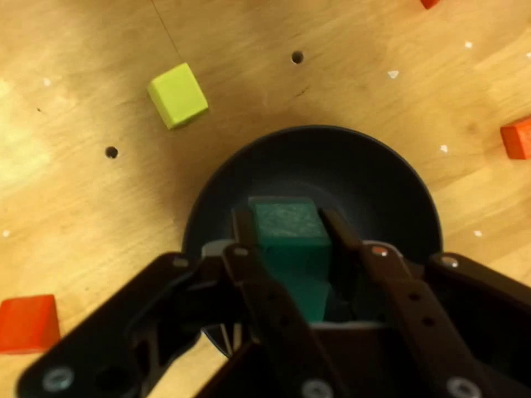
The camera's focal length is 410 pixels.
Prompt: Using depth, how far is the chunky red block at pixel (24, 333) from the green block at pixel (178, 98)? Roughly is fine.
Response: 8 in

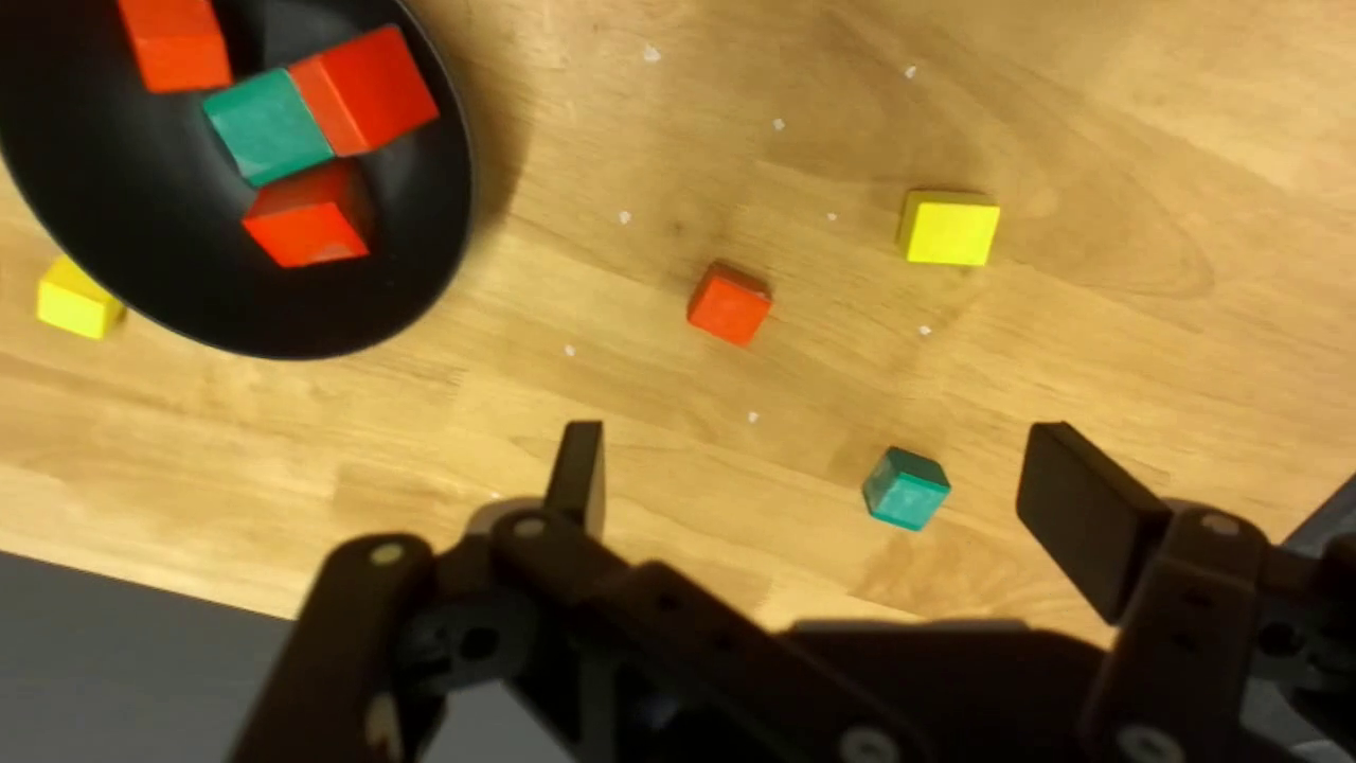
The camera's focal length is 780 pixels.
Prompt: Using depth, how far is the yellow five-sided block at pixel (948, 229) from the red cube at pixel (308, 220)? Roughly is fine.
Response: 11 in

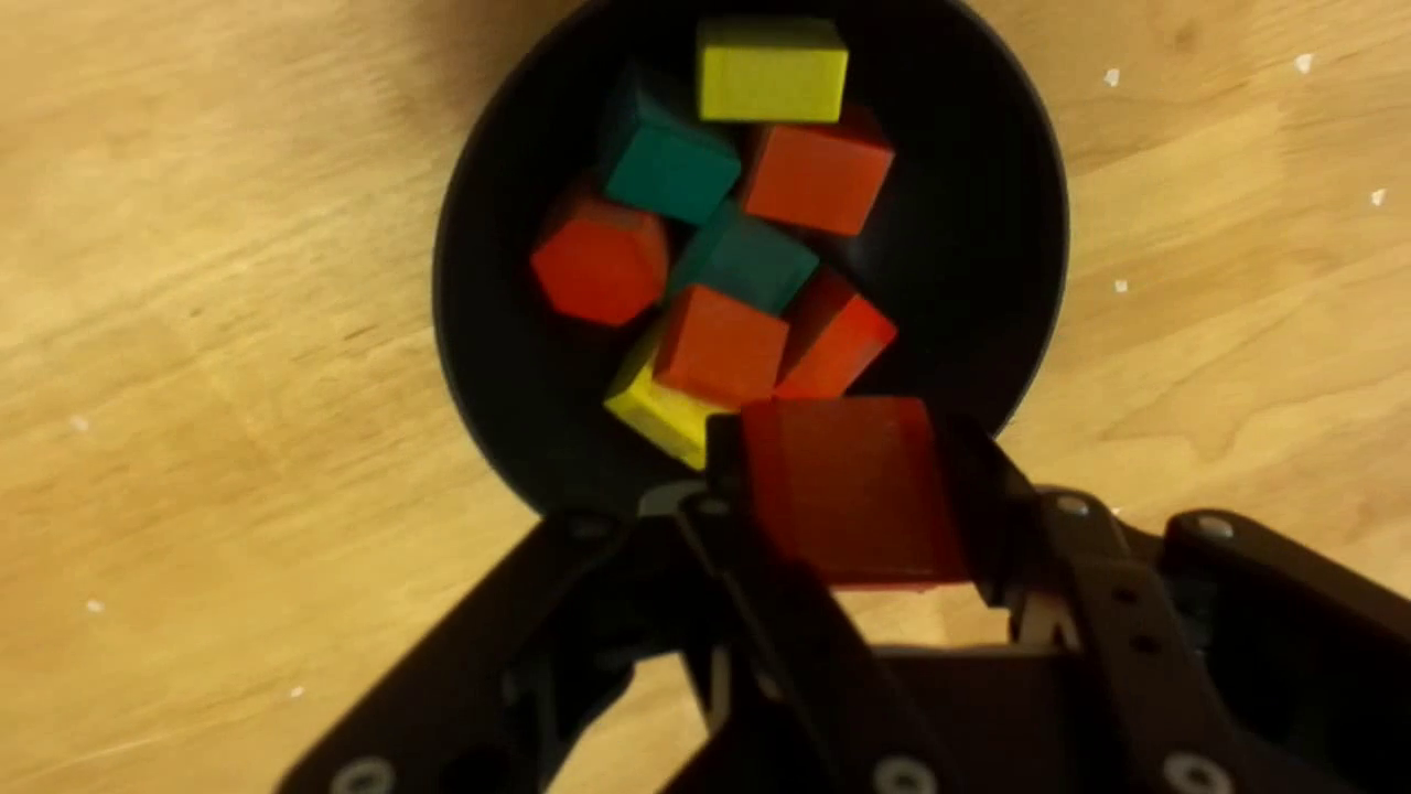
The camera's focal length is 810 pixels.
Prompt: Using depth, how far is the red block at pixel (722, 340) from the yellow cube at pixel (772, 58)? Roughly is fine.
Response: 3 in

